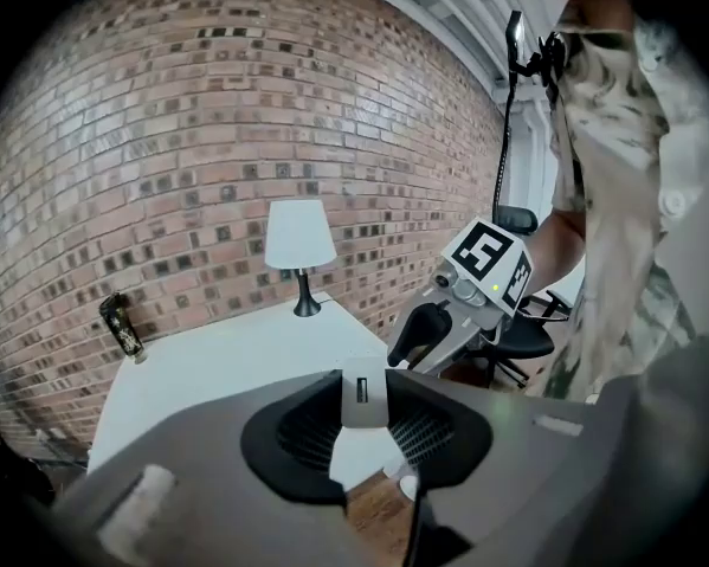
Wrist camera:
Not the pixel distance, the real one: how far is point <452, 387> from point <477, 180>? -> Best guess: 1.755 m.
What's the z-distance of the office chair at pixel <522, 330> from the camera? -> Around 0.787 m.
